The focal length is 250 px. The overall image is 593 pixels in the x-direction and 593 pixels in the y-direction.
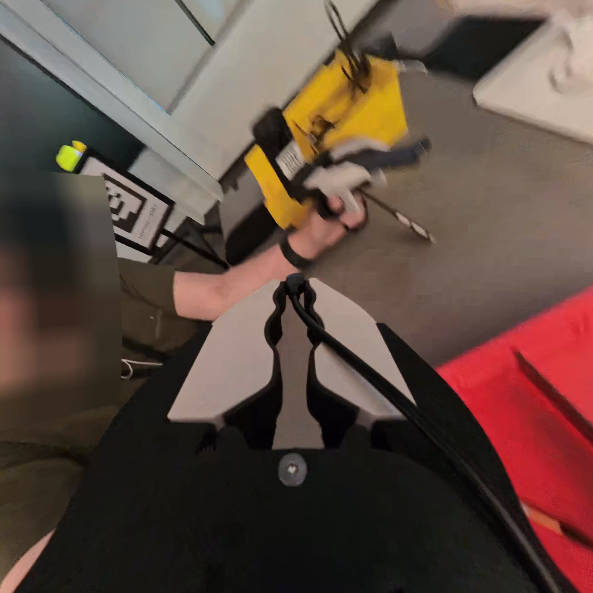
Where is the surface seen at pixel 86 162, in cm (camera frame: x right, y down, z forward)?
(-68.5, -43.8, 81.2)

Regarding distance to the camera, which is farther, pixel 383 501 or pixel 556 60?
pixel 556 60

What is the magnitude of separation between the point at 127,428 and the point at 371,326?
8.1 cm

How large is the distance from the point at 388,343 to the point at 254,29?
3079 millimetres

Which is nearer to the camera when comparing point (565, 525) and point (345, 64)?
point (565, 525)

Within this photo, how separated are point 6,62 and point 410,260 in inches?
65.20

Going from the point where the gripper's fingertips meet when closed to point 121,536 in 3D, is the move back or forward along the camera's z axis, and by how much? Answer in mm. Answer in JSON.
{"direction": "back", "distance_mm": 104}

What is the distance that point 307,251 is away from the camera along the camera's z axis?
40.1cm

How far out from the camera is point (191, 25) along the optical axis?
204.3cm

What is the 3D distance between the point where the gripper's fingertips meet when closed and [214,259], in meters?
1.134

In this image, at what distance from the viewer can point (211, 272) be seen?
2.266 meters

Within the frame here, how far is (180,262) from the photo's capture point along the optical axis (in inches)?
110.69

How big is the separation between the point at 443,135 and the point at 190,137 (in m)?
2.869

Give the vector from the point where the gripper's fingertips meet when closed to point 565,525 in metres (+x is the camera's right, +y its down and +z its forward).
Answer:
(0.202, 0.177, 0.040)

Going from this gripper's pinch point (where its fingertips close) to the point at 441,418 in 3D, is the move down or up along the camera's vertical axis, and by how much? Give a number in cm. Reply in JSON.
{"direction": "down", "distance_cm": 3.8}

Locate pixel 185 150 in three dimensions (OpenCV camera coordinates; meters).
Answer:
(-1.166, -1.525, 2.605)

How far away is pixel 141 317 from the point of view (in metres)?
0.465

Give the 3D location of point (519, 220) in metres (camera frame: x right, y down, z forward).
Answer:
(0.253, -0.086, 0.283)

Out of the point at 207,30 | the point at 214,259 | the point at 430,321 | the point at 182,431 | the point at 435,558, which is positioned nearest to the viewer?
the point at 435,558

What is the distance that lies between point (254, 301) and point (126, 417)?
0.194ft

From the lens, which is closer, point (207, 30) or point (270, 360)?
point (270, 360)

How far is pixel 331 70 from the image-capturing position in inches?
19.74

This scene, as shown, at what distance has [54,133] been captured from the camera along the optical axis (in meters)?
1.141

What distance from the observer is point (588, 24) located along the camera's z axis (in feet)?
1.010

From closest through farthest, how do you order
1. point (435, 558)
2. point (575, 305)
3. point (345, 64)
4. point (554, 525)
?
point (435, 558) < point (575, 305) < point (554, 525) < point (345, 64)

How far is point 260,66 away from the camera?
2290 mm
